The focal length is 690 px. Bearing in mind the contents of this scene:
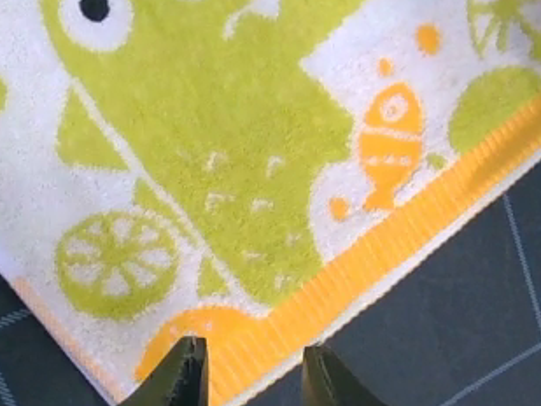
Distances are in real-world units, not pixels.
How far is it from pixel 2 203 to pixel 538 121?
0.214 meters

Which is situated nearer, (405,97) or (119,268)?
(119,268)

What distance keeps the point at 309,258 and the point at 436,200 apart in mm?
60

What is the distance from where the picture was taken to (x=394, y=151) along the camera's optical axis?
10.55 inches

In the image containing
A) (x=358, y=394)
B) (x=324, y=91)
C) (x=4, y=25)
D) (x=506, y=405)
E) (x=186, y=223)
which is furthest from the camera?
(x=506, y=405)

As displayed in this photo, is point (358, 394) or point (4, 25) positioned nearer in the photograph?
point (358, 394)

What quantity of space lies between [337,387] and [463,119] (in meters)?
0.193

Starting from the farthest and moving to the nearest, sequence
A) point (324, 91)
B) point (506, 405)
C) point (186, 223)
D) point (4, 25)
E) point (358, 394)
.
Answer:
point (506, 405) > point (324, 91) > point (186, 223) > point (4, 25) > point (358, 394)

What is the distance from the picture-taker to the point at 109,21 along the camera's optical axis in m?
0.226

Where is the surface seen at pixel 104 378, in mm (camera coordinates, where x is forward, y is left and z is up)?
(224, 55, -58)

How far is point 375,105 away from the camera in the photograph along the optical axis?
0.870 ft

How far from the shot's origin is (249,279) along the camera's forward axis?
0.241 metres

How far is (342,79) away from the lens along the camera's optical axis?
25.9 cm

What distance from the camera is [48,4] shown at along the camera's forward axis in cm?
21.9

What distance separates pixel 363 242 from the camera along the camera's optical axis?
0.257 m

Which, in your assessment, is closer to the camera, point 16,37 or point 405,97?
point 16,37

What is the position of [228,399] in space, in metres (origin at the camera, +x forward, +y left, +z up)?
(0.238, 0.015, -0.070)

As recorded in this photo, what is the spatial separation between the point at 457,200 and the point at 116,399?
151 mm

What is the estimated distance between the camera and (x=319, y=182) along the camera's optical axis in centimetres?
25.4

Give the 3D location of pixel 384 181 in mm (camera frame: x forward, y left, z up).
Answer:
(265, -43, 8)

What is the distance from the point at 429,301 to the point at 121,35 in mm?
157

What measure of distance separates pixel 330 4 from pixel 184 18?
55mm

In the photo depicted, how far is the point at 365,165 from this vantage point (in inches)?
10.34
